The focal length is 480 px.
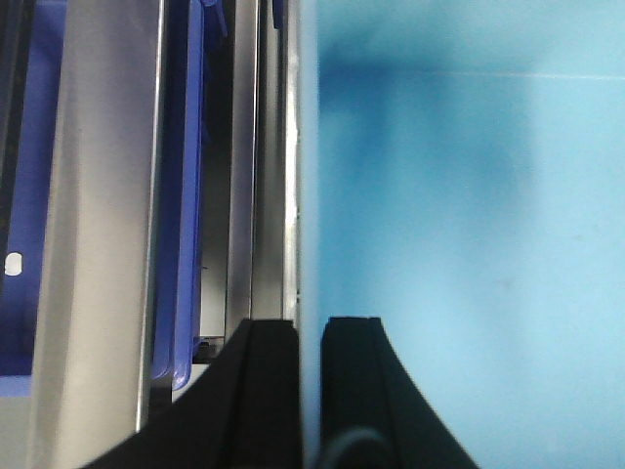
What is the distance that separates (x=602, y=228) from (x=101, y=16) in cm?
22.0

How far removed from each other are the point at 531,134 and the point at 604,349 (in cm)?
9.3

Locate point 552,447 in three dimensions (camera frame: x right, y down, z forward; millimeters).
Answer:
(99, 92, 191)

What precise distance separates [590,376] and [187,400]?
0.18 metres

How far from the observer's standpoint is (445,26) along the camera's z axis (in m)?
0.19

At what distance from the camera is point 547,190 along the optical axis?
20.2cm

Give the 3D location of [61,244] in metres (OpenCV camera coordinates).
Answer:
(-0.088, 0.012, 0.179)

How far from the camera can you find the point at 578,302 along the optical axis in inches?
7.82

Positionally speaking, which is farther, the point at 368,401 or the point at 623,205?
the point at 623,205

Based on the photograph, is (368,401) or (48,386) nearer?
(368,401)

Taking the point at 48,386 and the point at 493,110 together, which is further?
the point at 493,110

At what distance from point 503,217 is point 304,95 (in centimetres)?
12.6

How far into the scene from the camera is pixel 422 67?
213mm

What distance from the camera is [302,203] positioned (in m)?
0.13

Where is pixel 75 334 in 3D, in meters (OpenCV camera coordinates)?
(-0.080, 0.043, 0.174)

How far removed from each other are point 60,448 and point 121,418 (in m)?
0.02

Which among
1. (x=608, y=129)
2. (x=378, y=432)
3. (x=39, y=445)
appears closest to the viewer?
(x=378, y=432)

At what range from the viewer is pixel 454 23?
19.0cm

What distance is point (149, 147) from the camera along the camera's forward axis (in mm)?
190

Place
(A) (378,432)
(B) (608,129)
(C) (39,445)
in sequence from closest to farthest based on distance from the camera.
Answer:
1. (A) (378,432)
2. (C) (39,445)
3. (B) (608,129)

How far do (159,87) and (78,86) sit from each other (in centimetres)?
3.0

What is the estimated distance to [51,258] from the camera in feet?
0.58

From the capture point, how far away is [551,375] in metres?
0.20
